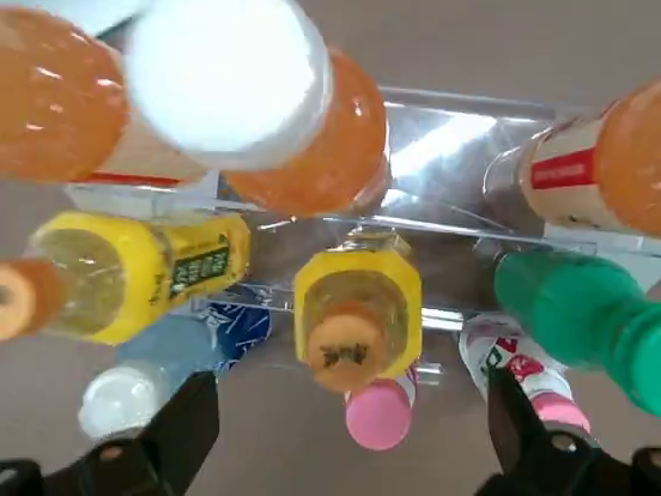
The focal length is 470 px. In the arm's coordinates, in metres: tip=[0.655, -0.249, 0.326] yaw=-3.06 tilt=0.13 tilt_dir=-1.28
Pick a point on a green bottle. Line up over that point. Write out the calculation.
Green bottle: at (622, 328)
Where the gripper would land: (358, 366)
Offset right in the picture ~ 0.107 m
Offset up in the picture ~ 0.005 m
Picture right, in the arm's axes = (cos(yaw), sin(yaw)) = (cos(-3.06), sin(-3.06)) = (-0.997, -0.082)
Picture up, in the arm's axes = (-sin(yaw), cos(yaw)) = (0.082, -0.997)
Move = offset right * picture right + offset up * picture up = 0.107 * (-0.997, -0.082) + 0.005 * (0.082, -0.997) = (-0.106, -0.014) m
Target = tip + move = (0.655, -0.249) + (-0.106, -0.014) = (0.549, -0.263) m
Length of the move = sqrt((-0.106)**2 + (-0.014)**2) = 0.107 m
Lined up before the move (within 0.02 m)? 0.107 >= 0.02, so no
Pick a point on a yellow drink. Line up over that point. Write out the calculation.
Yellow drink: at (353, 321)
Where the gripper would land: (358, 366)
Offset right in the picture ~ -0.002 m
Offset up in the picture ~ 0.015 m
Picture right, in the arm's axes = (cos(yaw), sin(yaw)) = (cos(-3.06), sin(-3.06)) = (-0.997, -0.082)
Picture up, in the arm's axes = (-sin(yaw), cos(yaw)) = (0.082, -0.997)
Move = offset right * picture right + offset up * picture up = -0.002 * (-0.997, -0.082) + 0.015 * (0.082, -0.997) = (0.003, -0.015) m
Target = tip + move = (0.655, -0.249) + (0.003, -0.015) = (0.658, -0.264) m
Length of the move = sqrt(0.003**2 + (-0.015)**2) = 0.015 m
Lined up before the move (within 0.02 m)? 0.015 < 0.02, so yes
